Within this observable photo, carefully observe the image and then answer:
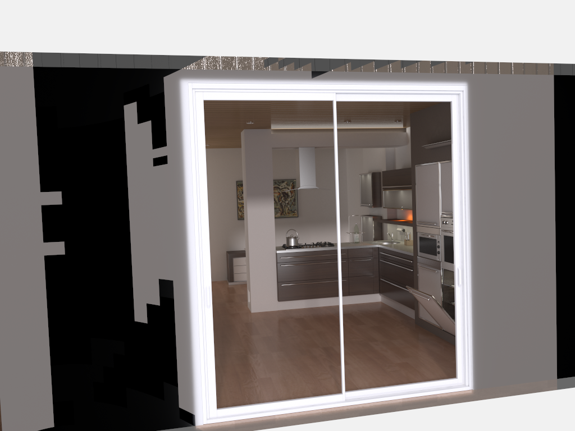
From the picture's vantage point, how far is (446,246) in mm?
5590

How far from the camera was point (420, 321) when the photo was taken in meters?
6.30

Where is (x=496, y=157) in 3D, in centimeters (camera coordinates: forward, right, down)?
(426, 179, -49)

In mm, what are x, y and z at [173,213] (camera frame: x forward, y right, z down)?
(3716, -849, -15)

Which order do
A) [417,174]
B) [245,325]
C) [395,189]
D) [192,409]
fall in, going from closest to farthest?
[192,409] → [417,174] → [245,325] → [395,189]

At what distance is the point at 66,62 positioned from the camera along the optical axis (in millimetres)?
3523

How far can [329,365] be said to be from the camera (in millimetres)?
5037

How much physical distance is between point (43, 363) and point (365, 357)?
309 centimetres

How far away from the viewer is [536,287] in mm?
4390

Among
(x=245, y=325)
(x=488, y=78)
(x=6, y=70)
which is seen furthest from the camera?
(x=245, y=325)

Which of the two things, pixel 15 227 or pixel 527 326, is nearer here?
pixel 15 227

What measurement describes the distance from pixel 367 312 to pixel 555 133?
3664 mm

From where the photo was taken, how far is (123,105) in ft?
11.9

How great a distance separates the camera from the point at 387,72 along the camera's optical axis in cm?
403

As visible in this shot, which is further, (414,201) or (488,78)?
(414,201)

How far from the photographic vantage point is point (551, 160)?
4.37 meters

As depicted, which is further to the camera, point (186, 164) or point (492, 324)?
point (492, 324)

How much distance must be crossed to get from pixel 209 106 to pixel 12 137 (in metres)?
2.20

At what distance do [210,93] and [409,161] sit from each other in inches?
184

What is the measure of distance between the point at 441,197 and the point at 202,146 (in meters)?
3.07

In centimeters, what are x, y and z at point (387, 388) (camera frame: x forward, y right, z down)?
(419, 84, 145)

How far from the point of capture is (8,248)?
349 cm

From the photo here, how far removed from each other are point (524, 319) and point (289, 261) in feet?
12.0
